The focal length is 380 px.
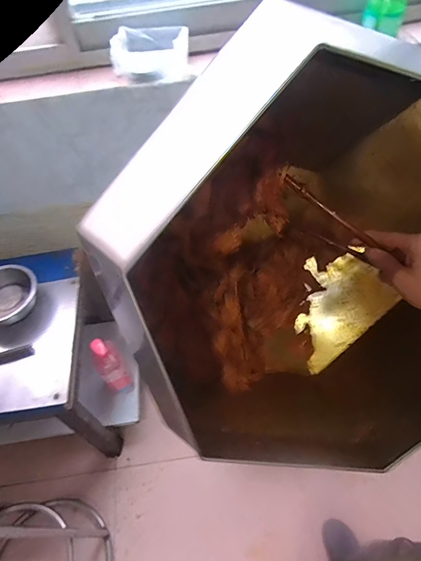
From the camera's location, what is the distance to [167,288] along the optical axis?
1.942ft

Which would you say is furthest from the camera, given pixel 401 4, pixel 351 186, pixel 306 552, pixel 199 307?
pixel 306 552

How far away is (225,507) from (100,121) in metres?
1.170

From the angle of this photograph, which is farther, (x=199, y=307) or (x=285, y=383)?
(x=285, y=383)

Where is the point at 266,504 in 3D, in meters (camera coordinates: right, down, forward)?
(0.171, 0.689, 1.157)

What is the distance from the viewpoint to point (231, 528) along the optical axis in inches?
44.93

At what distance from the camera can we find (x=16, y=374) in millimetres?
954

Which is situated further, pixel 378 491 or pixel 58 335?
pixel 378 491

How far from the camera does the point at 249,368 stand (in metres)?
0.653

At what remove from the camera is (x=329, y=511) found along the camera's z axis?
3.755ft

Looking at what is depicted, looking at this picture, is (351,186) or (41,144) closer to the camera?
(351,186)

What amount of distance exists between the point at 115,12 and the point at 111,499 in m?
1.408

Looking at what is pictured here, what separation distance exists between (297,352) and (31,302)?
763mm

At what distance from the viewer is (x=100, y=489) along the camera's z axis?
124.9 centimetres

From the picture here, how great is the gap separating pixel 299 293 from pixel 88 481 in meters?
1.012

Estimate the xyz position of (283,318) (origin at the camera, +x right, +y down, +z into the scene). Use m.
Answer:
(0.142, 0.073, 0.726)

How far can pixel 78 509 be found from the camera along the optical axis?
3.956ft

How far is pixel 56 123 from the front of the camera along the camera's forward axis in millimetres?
941

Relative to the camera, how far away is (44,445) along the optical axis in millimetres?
1221

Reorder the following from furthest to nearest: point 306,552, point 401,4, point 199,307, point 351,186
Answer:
1. point 306,552
2. point 401,4
3. point 351,186
4. point 199,307

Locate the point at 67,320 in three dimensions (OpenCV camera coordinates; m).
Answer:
(-0.396, 0.109, 1.037)

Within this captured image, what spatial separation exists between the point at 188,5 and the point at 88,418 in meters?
1.098

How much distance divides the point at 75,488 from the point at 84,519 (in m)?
0.098
